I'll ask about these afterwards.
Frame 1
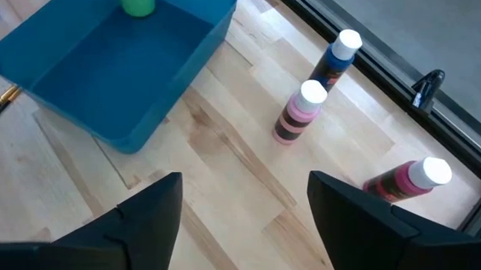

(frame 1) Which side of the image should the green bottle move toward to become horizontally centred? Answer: Right.
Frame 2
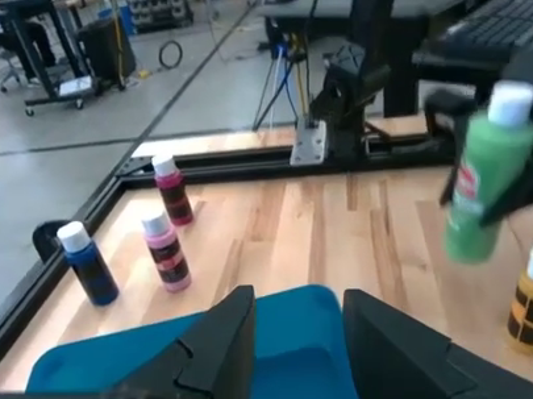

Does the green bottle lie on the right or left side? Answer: Right.
